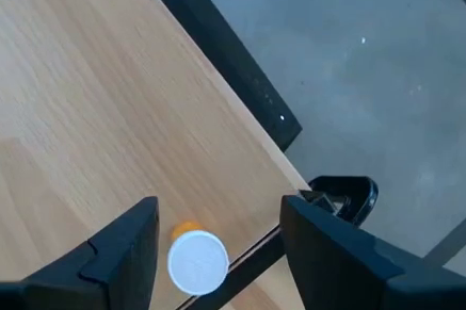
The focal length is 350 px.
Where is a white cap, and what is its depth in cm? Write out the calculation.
Location: (198, 256)
Edge pixels: (198, 230), (198, 294)
Size in the image = 294 - 230 = 64 px
Physical size ≈ 2.7 cm
Depth = focal length * physical size / size in the image = 350 * 2.7 / 64 = 14.8 cm
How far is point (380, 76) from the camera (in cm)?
126.6
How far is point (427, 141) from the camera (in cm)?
126.7
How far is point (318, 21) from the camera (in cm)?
125.6
